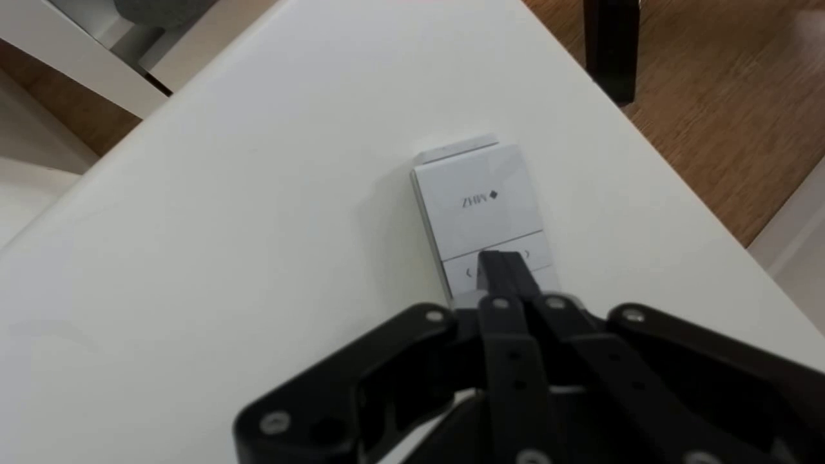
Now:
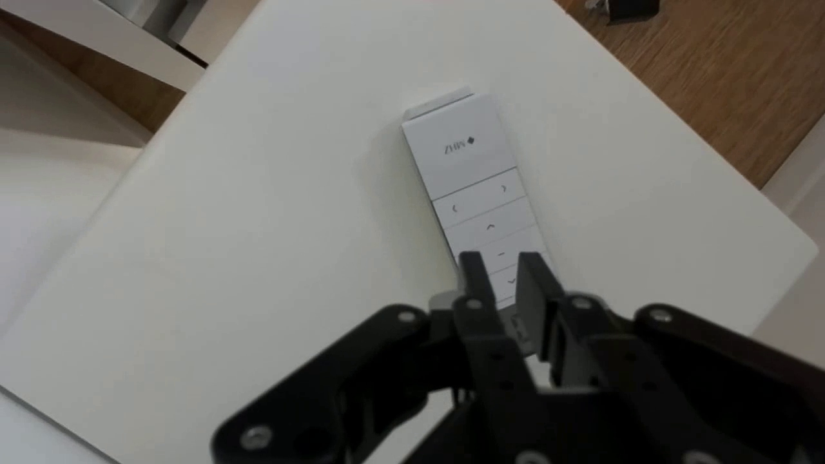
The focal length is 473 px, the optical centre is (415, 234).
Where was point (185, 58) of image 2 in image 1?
[153, 87]
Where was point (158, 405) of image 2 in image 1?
out of view
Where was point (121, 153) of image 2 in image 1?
[65, 180]
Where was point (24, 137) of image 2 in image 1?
out of view
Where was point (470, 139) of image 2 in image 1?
[493, 193]
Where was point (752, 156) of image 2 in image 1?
hidden
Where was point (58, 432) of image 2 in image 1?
out of view
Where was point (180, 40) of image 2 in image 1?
[151, 68]
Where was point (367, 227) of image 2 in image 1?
[357, 288]
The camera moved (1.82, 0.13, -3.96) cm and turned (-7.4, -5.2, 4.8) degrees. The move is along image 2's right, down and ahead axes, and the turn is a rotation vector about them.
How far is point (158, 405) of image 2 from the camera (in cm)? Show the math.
In image 1: out of view, so can't triangulate
Depth ≈ 23.0 cm
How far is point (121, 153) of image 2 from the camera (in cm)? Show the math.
In image 1: (65, 180)
Lens distortion: small
Corrected for the turn = (65, 180) rotated by (7.4, 5.2, -4.8) degrees = (116, 149)
Shift in x = 116 - 121 = -5 px, too small to triangulate
Depth ≈ 65.7 cm
